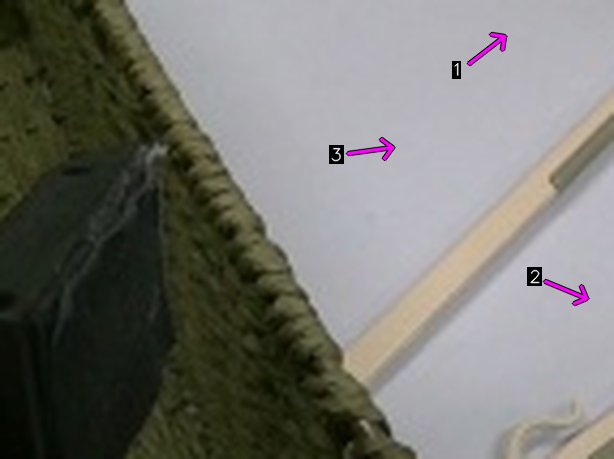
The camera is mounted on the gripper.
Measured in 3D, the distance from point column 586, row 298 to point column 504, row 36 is 12.9 cm.
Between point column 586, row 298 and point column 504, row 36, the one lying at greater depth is point column 504, row 36.
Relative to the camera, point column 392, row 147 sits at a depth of 32.7 cm.
